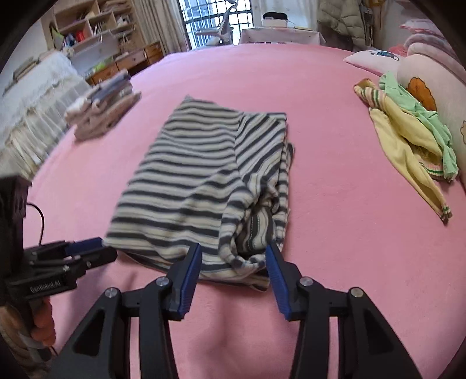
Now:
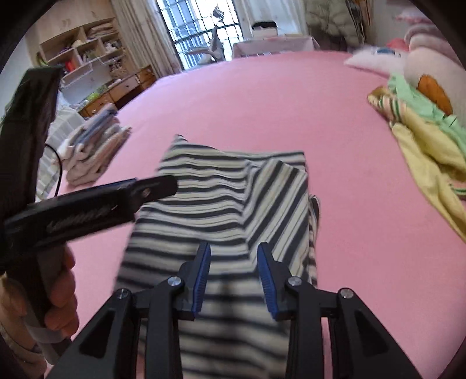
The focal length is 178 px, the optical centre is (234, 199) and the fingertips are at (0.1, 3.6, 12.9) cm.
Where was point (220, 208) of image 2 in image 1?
[217, 140]
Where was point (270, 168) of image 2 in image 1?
[259, 118]
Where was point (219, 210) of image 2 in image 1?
[216, 141]
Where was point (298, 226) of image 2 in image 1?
[276, 154]
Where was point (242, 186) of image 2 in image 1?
[235, 128]
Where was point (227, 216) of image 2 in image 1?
[223, 144]
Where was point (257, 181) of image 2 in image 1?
[248, 125]
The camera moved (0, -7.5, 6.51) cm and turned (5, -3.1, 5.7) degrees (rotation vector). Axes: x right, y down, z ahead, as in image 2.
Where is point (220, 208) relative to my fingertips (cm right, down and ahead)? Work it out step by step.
Match in image 1: (217, 140)
Lens distortion: small
Corrected for the turn = (217, 140) rotated by (-5, 3.1, -5.7) degrees = (222, 158)
Shift in y = 158 - 208 = -50 px
Pixels from centre = 158 - 199 = -41 px
Depth = (focal length × move down - pixels from centre × move ahead) / shift = (178 × (-7.5) - (-41) × 6.51) / (-50) = (-1335 - (-266.91)) / (-50) = -1068.09 / (-50) = 21.4 cm
Right of the camera = (x - centre x) × depth / focal length = (220 - 234) × 21.4 / 178 = -1.7 cm
Down from the camera = (y - centre y) × depth / focal length = (208 - 199) × 21.4 / 178 = 1.1 cm
From the fingertips = (right, down, depth) - fingertips = (-1.7, 1.1, 21.4) - (0.1, 3.6, 12.9) = (-1.8, -2.5, 8.5) cm
If I closed now, would that point be between the fingertips? no
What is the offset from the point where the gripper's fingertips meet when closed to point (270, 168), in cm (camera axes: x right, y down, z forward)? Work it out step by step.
Match in image 1: (259, 118)
Lens distortion: too large to triangulate
Depth by eye ≈ 21.4 cm
Right of the camera ≈ 4.5 cm
Down from the camera ≈ -3.9 cm
From the fingertips = (right, down, depth) - fingertips = (4.5, -3.9, 21.4) - (0.1, 3.6, 12.9) = (4.4, -7.5, 8.5) cm
If I closed now, would that point be between the fingertips? no
